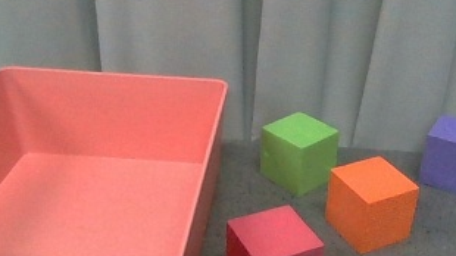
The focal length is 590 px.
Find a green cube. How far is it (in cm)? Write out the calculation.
Location: (297, 144)
Opposite edges: (261, 153), (336, 153)
Apparent span = 336 - 261 = 75 px
Real span ~ 8.3 cm
Depth = focal length * real span / apparent span = 590 * 8.3 / 75 = 65.3 cm
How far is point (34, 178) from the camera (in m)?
0.630
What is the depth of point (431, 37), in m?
0.641
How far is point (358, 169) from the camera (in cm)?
57.4
